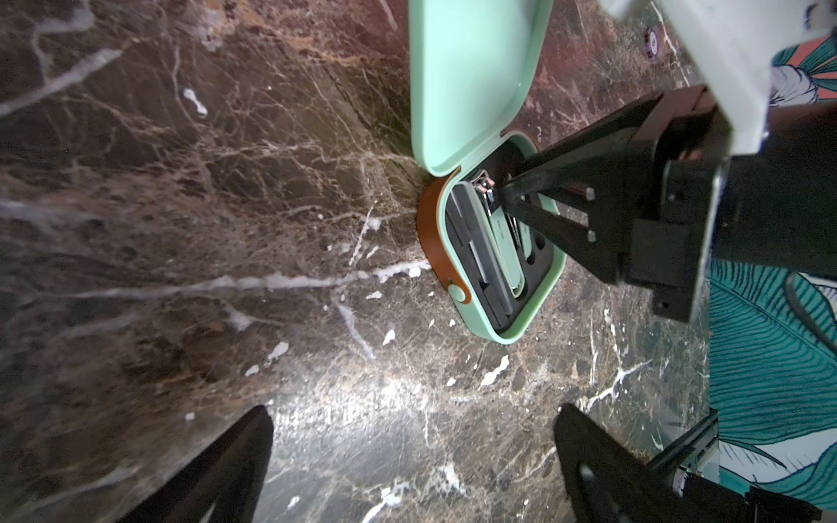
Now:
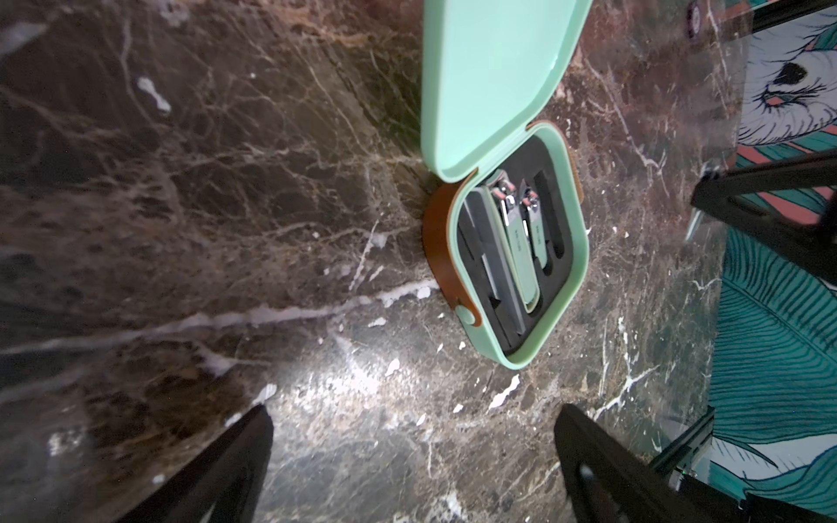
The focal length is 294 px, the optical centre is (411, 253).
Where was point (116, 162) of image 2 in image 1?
[166, 152]
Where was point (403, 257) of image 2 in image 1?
[395, 239]
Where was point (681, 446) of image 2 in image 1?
[684, 446]
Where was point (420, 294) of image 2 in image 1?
[411, 273]
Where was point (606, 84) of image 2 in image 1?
[572, 97]
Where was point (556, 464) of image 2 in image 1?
[552, 449]
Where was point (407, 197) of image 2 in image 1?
[397, 188]
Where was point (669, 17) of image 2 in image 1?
[627, 41]
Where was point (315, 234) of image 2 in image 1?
[320, 216]
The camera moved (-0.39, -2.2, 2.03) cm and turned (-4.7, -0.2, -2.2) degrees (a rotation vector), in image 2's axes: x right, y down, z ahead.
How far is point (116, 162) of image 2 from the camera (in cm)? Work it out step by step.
In image 1: (166, 152)
Lens distortion: small
Without the rotation = (166, 152) rotated by (4.7, 0.2, 2.2) degrees = (164, 115)
Parallax in x = 164 - 116 = 48 px
Pixels from centre = 164 - 411 = -247 px
Depth = (focal length × move right - pixels from centre × move ahead) / parallax = (294 × (-0.39) - (-247) × 2.03) / 48 = (-114.66 - (-501.41)) / 48 = 386.75 / 48 = 8.1 cm
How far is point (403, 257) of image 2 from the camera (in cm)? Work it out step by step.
In image 1: (395, 239)
Lens distortion: small
Without the rotation = (395, 239) rotated by (4.7, 0.2, 2.2) degrees = (397, 214)
Parallax in y = 214 - 257 = -43 px
Pixels from centre = 214 - 253 = -39 px
Depth = (focal length × move down - pixels from centre × move ahead) / parallax = (294 × (-2.2) - (-39) × 2.03) / (-43) = (-646.8 - (-79.17)) / (-43) = -567.63 / (-43) = 13.2 cm
